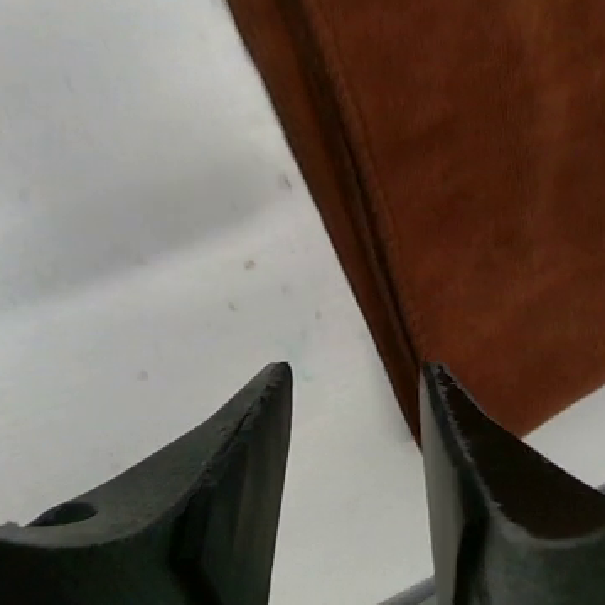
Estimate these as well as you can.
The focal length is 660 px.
(1) Current distance from fingertips to the brown towel near <471, 26> in inches? Return JSON.
Solution: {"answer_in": 4.5}
